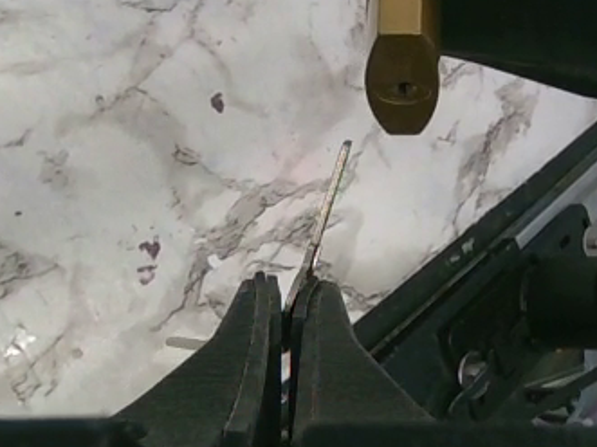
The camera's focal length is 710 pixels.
Report the depth value at the spot at pixel [53, 82]. Answer in a sentence.
The spot at pixel [53, 82] sits about 11.5in away.
Estimate how far from the lens the spot at pixel [172, 101] is. Tell me briefly.
About 12.9in from the camera.
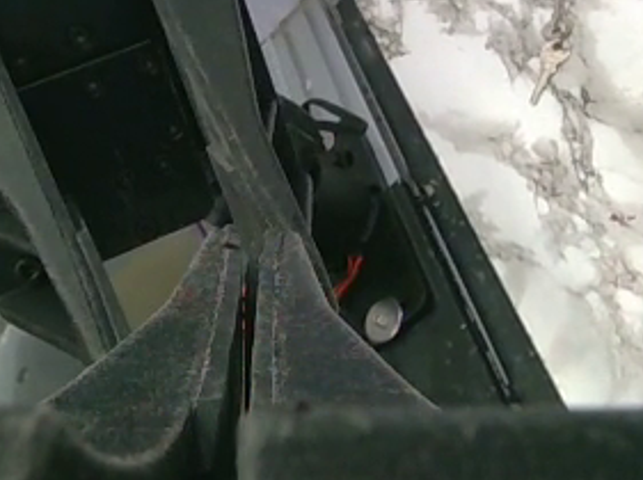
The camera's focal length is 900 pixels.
Report the depth value at the spot at pixel [44, 243]. Answer in a sentence.
The spot at pixel [44, 243] sits about 6.6in away.
Estimate how far from the lens the spot at pixel [232, 88] is. Tell me briefly.
About 7.2in from the camera.
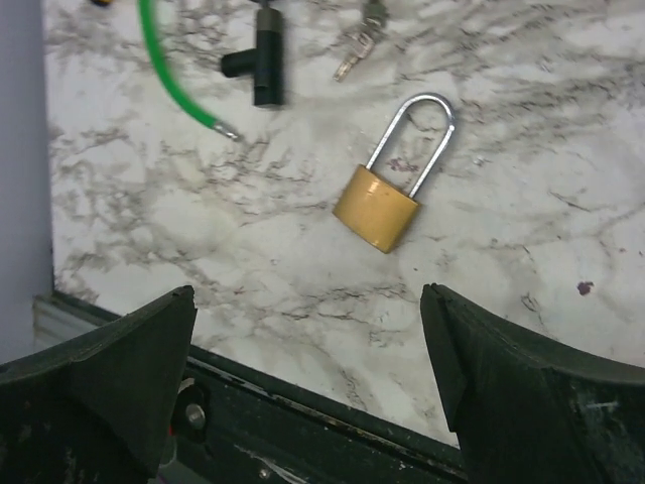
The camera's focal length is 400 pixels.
Report the depth value at the spot at pixel [583, 229]. Answer in a sentence.
The spot at pixel [583, 229] sits about 9.6in away.
Estimate how far from the lens the spot at pixel [21, 255] is. Tell me briefly.
About 23.4in from the camera.
